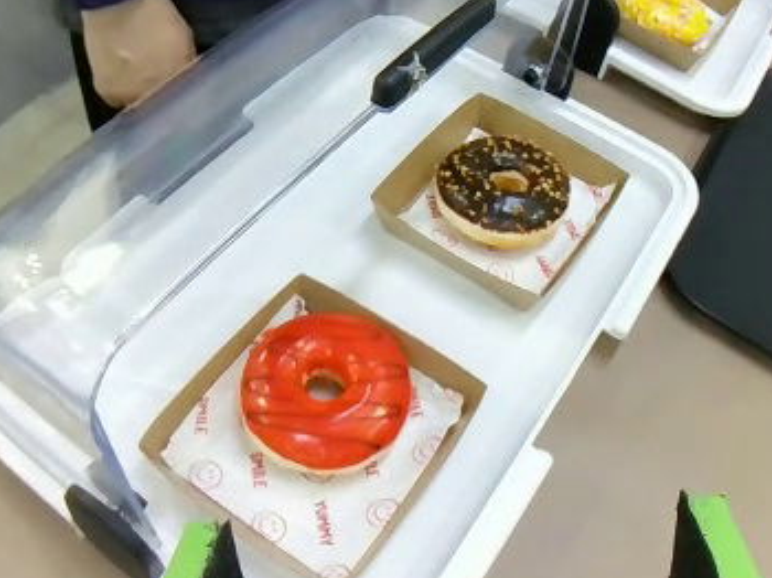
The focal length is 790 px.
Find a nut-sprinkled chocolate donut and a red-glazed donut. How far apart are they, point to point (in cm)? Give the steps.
Nut-sprinkled chocolate donut: pixel (504, 188), depth ~ 54.2 cm
Red-glazed donut: pixel (316, 435), depth ~ 41.0 cm
Gap across the image ~ 18.7 cm
Depth gap = 54.2 - 41.0 = 13.2 cm
Total distance = sqrt(gap across the image**2 + depth gap**2) = sqrt(18.7**2 + 13.2**2) = 22.9 cm
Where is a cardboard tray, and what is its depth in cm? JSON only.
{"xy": [484, 111], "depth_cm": 58.7}
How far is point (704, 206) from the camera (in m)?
0.602
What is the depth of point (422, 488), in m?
0.427
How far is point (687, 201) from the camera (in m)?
0.565
